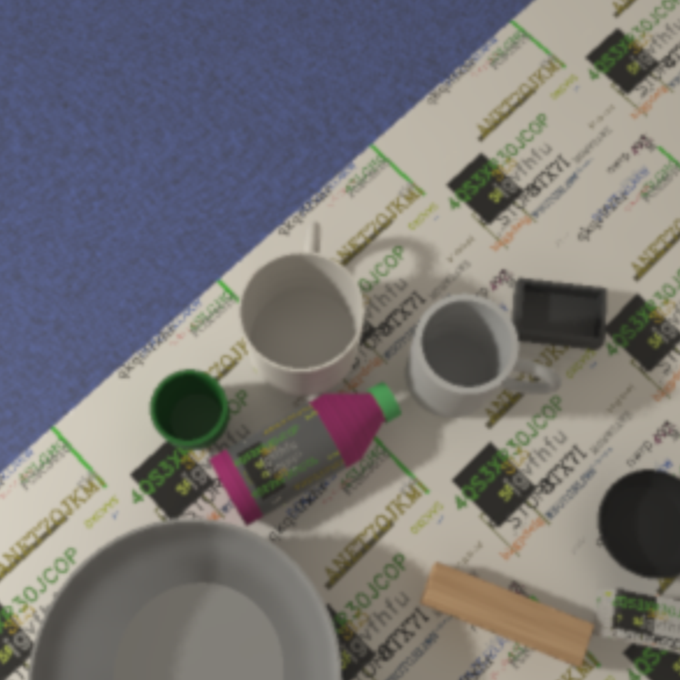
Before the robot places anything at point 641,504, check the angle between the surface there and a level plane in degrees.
0 degrees
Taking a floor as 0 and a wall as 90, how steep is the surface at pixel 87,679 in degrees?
48 degrees
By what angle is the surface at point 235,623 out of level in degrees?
0 degrees
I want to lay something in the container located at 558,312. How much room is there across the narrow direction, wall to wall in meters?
0.039 m
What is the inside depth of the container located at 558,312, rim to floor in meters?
0.018 m
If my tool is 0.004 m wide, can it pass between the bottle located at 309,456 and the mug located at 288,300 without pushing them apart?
yes
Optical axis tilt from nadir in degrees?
16 degrees
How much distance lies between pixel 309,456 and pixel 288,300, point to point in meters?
0.146 m
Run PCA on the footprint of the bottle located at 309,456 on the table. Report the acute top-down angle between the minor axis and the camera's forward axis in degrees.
30 degrees
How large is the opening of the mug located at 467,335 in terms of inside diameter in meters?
0.065 m
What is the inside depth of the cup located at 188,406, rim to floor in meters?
0.050 m
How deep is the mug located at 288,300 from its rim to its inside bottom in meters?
0.082 m
